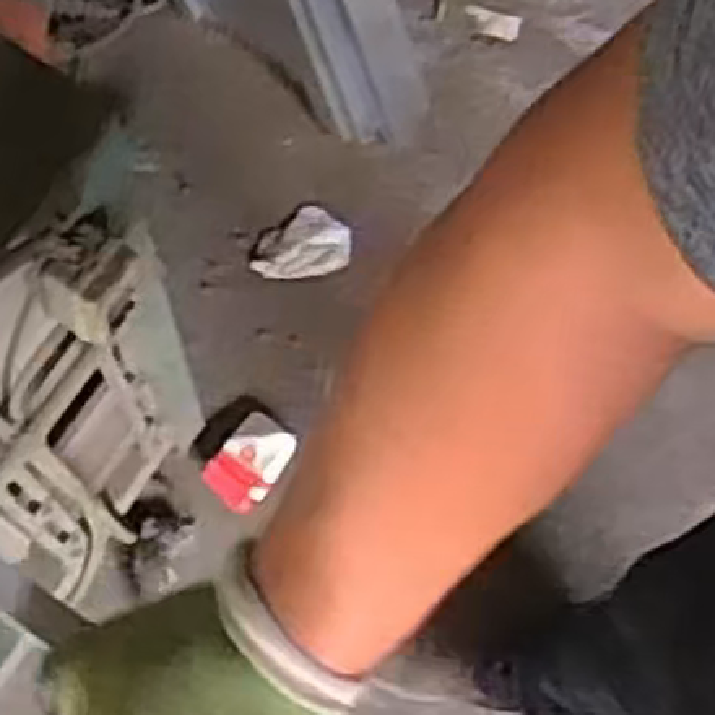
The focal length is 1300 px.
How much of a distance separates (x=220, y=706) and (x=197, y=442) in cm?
90.6

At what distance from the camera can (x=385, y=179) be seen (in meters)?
1.587

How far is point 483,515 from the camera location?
0.499 metres

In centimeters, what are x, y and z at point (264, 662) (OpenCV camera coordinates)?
(-4.0, 12.8, 56.2)

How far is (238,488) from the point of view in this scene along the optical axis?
1445mm

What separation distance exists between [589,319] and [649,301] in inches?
0.82

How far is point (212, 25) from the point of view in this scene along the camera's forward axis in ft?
5.256

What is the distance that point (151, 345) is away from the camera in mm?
1135

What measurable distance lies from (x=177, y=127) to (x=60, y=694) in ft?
3.488

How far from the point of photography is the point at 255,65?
161.1 centimetres

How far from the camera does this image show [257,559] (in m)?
0.588

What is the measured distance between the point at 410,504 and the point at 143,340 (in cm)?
66.6

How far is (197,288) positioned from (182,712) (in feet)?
3.231

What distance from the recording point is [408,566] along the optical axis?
20.42 inches

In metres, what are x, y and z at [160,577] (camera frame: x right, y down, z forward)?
(-0.206, 0.226, 1.361)

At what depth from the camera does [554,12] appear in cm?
164.3

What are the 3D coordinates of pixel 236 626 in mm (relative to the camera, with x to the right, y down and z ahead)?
(-53, 115, 570)
